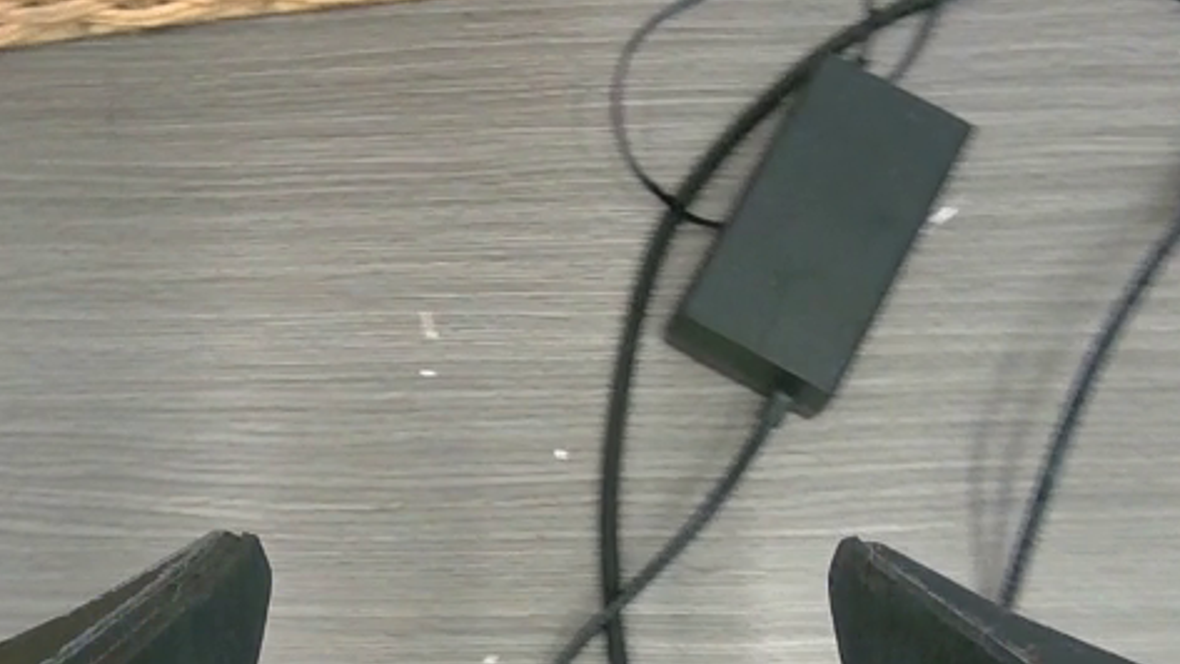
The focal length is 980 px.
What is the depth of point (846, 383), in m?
0.335
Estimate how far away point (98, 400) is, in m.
0.351
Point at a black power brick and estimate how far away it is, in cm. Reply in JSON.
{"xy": [782, 303], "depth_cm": 30.3}
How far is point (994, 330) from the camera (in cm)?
33.6
